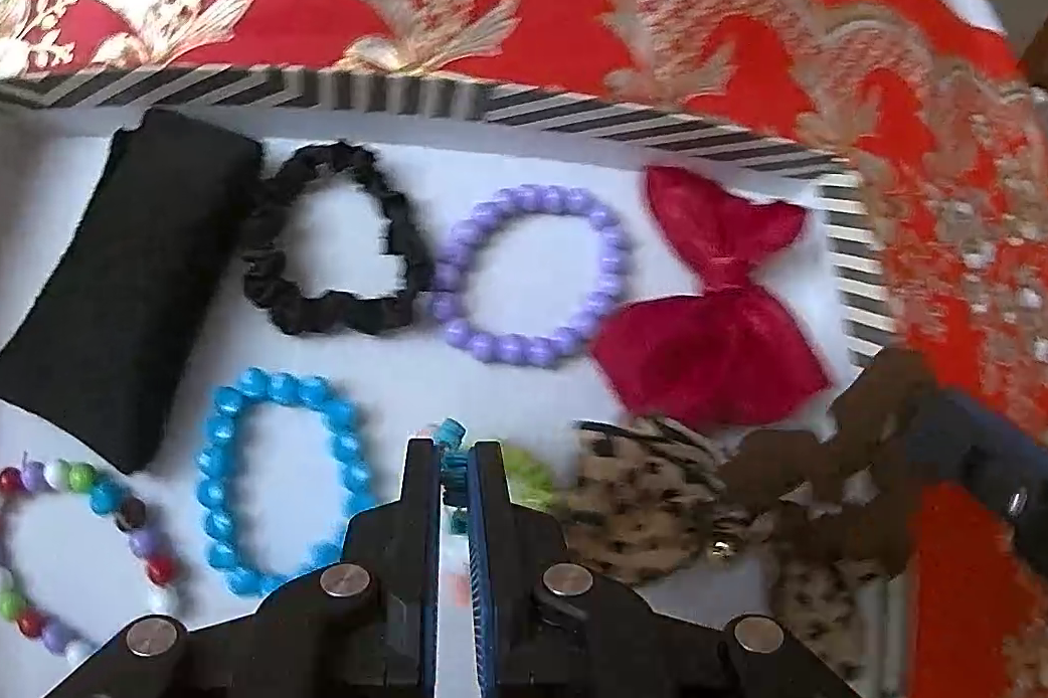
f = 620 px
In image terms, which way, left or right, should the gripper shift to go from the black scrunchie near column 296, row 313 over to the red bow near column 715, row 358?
right
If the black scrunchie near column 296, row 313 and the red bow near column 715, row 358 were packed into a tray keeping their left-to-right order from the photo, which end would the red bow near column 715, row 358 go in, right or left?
right
